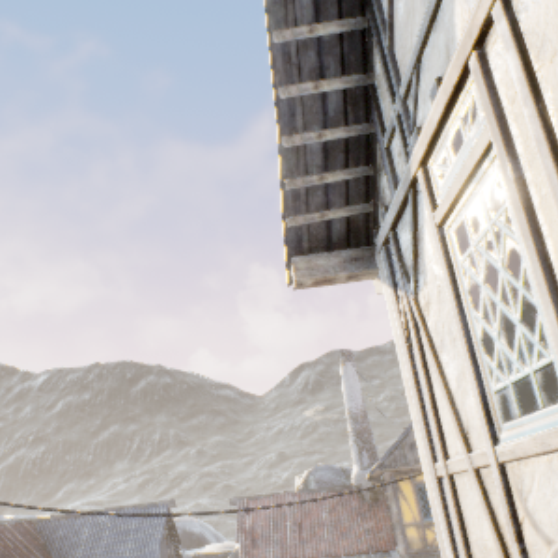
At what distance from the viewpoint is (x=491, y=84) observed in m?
3.07

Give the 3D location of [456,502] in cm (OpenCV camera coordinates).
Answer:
(118, 155, 413)

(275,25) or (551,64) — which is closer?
(551,64)

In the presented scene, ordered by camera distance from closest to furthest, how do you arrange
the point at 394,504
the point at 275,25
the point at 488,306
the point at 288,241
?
the point at 488,306
the point at 275,25
the point at 288,241
the point at 394,504

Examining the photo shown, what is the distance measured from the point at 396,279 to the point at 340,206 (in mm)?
1149

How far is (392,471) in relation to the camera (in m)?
22.4

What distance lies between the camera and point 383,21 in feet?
16.3

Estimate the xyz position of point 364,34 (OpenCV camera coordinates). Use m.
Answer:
(0.66, -2.00, 5.38)

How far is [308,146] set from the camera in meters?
5.57

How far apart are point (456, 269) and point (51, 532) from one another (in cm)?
2922

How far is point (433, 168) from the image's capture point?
13.0 ft

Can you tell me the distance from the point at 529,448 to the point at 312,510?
2563 cm

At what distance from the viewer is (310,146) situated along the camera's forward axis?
5577mm

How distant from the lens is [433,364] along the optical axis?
168 inches

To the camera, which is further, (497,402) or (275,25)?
(275,25)

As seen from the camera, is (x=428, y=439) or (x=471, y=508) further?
(x=428, y=439)

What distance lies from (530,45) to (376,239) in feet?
8.86

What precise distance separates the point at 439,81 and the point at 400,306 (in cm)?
172

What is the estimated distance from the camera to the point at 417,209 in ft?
14.3

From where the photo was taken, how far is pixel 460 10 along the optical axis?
364 centimetres

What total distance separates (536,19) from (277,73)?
9.78 ft

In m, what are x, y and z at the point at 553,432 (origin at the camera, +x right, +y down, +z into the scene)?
(1.19, 0.70, 2.77)

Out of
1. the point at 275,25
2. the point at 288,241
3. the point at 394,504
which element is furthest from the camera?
the point at 394,504
